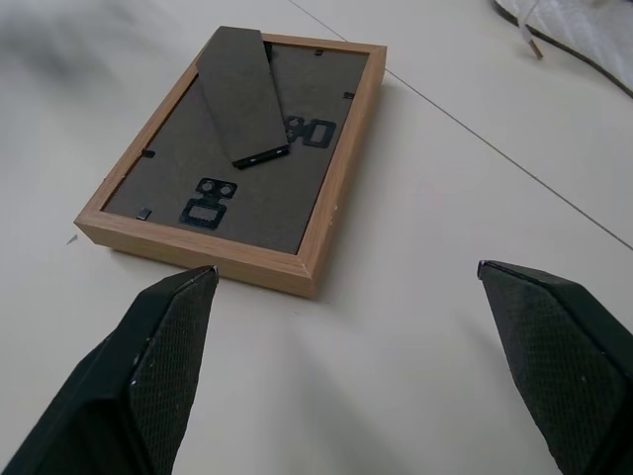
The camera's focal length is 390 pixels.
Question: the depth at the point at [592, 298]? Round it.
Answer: About 0.07 meters

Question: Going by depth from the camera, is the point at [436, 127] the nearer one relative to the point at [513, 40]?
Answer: Yes

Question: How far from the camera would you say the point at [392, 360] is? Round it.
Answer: About 0.16 meters

